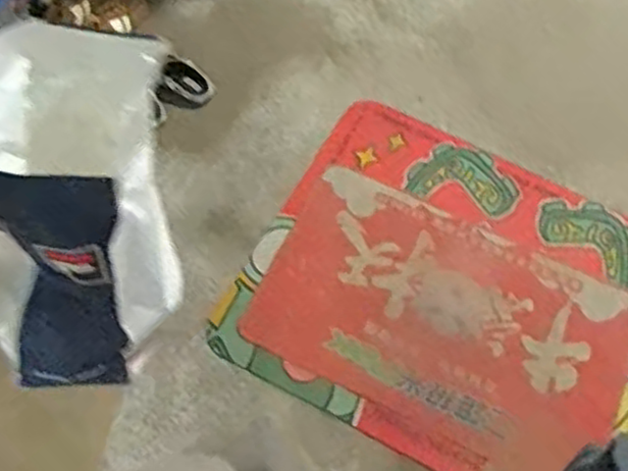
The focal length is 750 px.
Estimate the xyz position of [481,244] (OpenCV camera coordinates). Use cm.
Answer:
(39.0, 2.0, 174.4)

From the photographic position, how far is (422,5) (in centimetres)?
208.1

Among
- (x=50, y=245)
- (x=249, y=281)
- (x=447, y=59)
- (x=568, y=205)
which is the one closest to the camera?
(x=50, y=245)

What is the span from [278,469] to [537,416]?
549 millimetres

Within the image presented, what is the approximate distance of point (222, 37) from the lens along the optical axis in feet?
6.64

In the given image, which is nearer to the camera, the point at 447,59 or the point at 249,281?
the point at 249,281

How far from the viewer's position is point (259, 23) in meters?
2.03

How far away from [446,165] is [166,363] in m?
0.82

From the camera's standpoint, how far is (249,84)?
2.05m

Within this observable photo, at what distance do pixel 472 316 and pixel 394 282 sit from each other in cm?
18.7

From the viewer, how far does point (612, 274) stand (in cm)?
175.2

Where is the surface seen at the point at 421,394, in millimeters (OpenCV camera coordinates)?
(222, 328, 1546)

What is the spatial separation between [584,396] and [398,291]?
451 millimetres

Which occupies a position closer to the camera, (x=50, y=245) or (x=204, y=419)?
(x=50, y=245)

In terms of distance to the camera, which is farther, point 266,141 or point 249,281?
point 266,141

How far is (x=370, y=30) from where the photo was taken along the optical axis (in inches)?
81.12

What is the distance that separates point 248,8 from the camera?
79.64 inches

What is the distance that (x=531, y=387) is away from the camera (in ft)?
5.22

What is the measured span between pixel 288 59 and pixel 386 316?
2.546 feet

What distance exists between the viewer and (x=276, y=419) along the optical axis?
58.97 inches

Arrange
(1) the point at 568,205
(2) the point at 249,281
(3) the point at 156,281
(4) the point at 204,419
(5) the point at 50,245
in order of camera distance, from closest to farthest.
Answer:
(5) the point at 50,245 → (3) the point at 156,281 → (4) the point at 204,419 → (2) the point at 249,281 → (1) the point at 568,205

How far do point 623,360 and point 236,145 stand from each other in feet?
3.37

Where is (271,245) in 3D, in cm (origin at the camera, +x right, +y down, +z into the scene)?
(-9.7, 2.2, 170.0)
